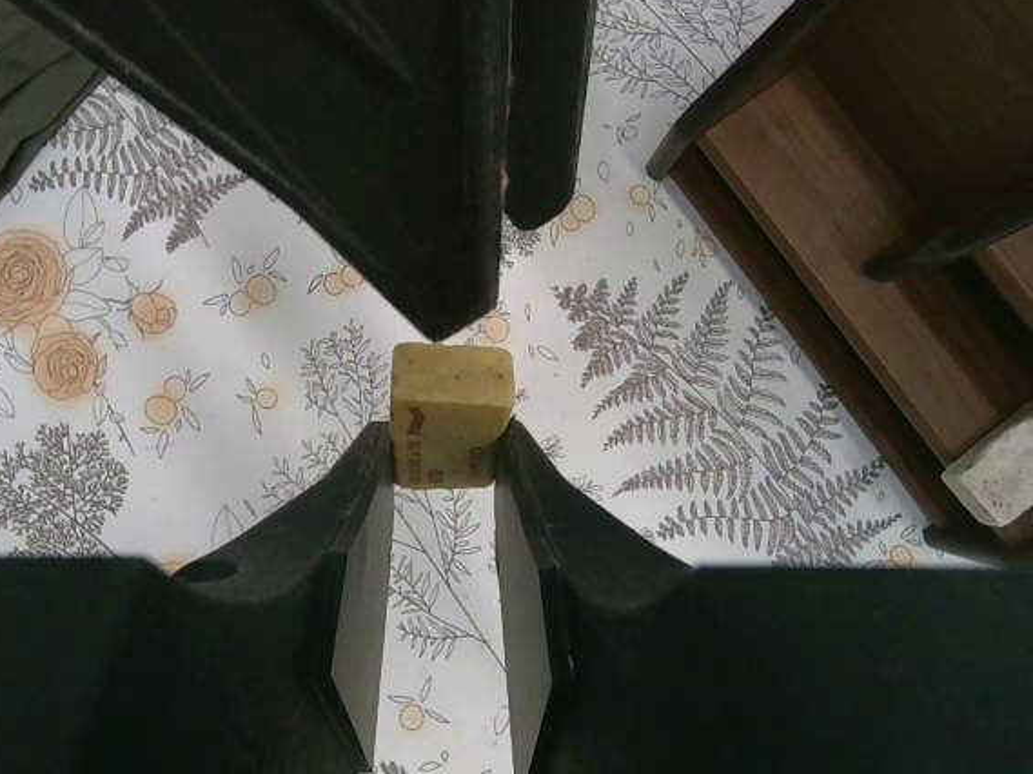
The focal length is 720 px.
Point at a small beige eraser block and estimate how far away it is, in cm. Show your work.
Pixel: (452, 415)
Edge pixels: (391, 416), (512, 416)
Span in pixels = 512 - 391 = 121 px
Actual span ≈ 2.1 cm
Depth = focal length * actual span / span in pixels = 720 * 2.1 / 121 = 12.5 cm
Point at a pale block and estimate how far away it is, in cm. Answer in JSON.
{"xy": [997, 469], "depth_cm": 21.8}
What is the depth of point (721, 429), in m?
0.28
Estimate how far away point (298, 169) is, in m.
0.09
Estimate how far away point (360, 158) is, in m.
0.09
